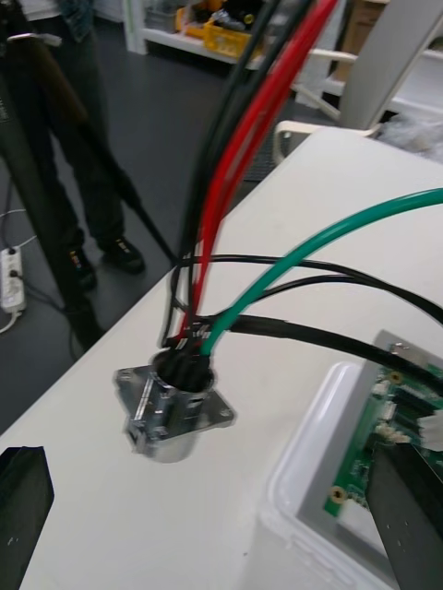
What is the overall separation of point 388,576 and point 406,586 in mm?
148

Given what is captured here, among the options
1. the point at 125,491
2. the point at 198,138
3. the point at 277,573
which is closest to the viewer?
the point at 277,573

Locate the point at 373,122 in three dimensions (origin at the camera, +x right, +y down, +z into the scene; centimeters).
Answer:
(38.2, -42.4, 88.4)

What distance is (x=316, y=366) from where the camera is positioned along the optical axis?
1.432 feet

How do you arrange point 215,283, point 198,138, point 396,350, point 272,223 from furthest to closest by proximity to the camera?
1. point 198,138
2. point 272,223
3. point 215,283
4. point 396,350

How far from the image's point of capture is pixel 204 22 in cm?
254.3

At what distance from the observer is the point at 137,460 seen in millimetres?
367

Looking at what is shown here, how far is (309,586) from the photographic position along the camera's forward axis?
30.2cm

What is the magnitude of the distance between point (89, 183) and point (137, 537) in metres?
1.10

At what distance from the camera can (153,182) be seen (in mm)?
1834

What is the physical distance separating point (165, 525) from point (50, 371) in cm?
103.6

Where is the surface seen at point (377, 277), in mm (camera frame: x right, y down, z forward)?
(230, -24, 524)

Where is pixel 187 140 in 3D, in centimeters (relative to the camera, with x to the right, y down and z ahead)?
(-17.9, -89.6, 210.8)

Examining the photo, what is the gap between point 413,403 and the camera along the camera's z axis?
25.2 centimetres

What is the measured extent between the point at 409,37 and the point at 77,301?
91.5 cm

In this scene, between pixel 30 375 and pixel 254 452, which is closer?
pixel 254 452

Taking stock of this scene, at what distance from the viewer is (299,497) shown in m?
0.26

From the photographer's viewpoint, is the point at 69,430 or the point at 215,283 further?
the point at 215,283

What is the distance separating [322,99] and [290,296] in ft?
7.42

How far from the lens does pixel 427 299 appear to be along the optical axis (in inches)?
19.32

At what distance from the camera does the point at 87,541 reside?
0.32 metres

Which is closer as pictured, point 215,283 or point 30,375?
point 215,283

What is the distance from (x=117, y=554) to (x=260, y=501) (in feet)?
0.45
